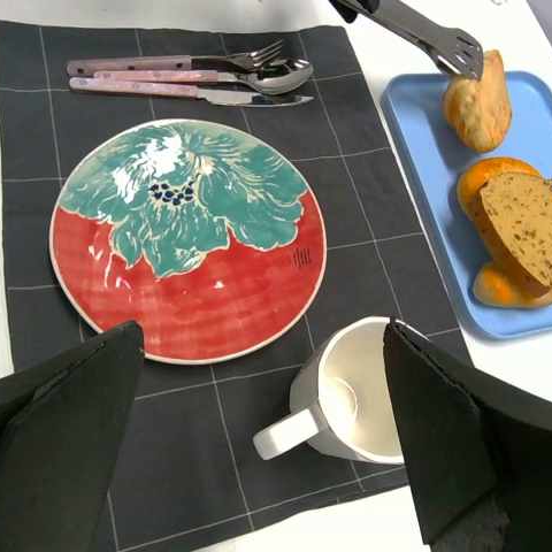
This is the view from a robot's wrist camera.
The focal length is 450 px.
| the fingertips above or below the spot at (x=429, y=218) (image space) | Below |
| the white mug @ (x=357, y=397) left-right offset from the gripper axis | Right by 6.4 cm |
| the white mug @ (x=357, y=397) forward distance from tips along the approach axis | 7.2 cm |
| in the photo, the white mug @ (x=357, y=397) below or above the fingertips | Below |
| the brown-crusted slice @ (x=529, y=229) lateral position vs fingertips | Right by 22.2 cm |
